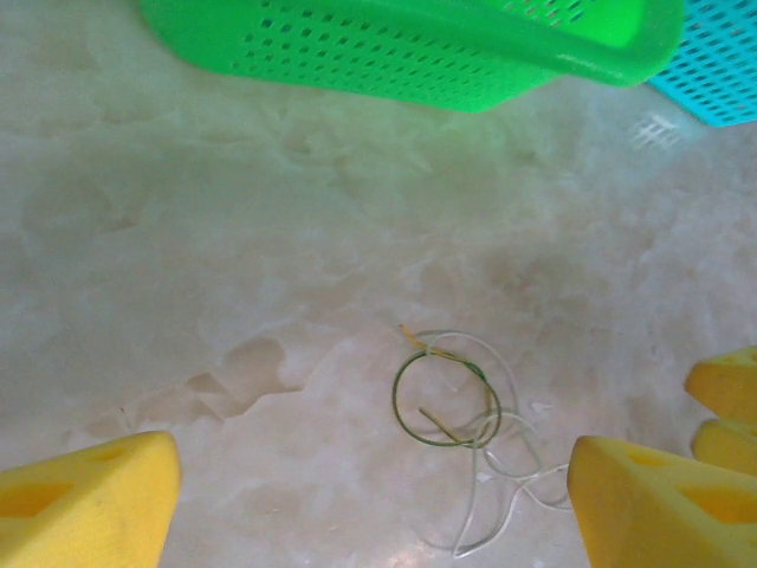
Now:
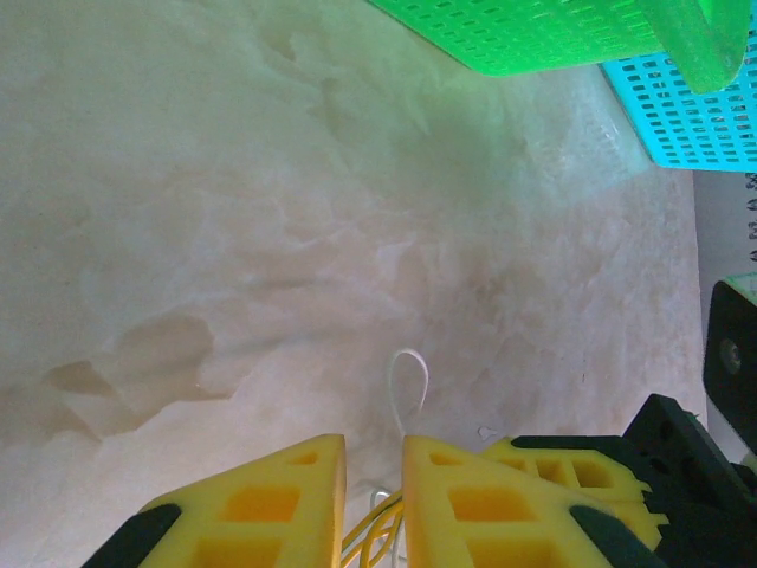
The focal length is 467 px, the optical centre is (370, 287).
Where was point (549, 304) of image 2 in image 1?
[592, 286]
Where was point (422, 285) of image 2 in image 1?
[448, 291]
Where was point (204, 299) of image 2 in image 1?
[274, 326]
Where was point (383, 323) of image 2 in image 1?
[416, 325]
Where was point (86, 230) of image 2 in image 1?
[197, 294]
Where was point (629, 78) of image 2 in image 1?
hidden
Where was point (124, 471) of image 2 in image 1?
[240, 440]
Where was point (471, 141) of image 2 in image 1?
[474, 167]
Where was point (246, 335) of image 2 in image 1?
[307, 346]
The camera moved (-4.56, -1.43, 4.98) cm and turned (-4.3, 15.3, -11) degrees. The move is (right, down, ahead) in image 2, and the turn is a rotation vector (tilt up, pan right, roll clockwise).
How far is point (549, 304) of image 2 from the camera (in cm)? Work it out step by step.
In image 1: (592, 286)
Lens distortion: small
Without the rotation = (592, 286) rotated by (4.3, -15.3, 11) degrees = (454, 280)
Disparity in x = 454 - 549 = -95 px
Pixels from centre = 454 - 370 = 84 px
Depth = (focal length · move right - pixels from centre · move ahead) / disparity = (467 · (-4.56) - 84 · 4.98) / (-95) = (-2129.52 - 418.32) / (-95) = -2547.84 / (-95) = 26.8 cm
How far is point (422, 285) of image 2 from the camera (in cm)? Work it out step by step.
In image 1: (448, 291)
Lens distortion: small
Without the rotation = (448, 291) rotated by (4.3, -15.3, 11) degrees = (324, 259)
Disparity in x = 324 - 422 = -98 px
Pixels from centre = 324 - 370 = -46 px
Depth = (focal length · move right - pixels from centre · move ahead) / disparity = (467 · (-4.56) - (-46) · 4.98) / (-98) = (-2129.52 - (-229.08)) / (-98) = -1900.44 / (-98) = 19.4 cm
